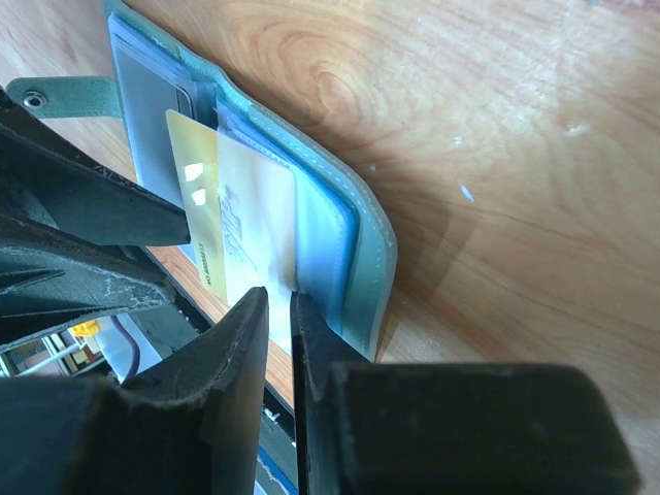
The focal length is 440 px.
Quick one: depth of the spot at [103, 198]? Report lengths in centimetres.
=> roughly 15.9cm
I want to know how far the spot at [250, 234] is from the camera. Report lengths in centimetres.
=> roughly 14.1cm
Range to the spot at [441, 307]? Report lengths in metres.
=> roughly 0.113m
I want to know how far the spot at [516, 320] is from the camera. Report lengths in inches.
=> roughly 3.9in
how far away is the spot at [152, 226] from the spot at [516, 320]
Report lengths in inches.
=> roughly 5.3in
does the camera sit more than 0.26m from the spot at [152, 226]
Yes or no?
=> no
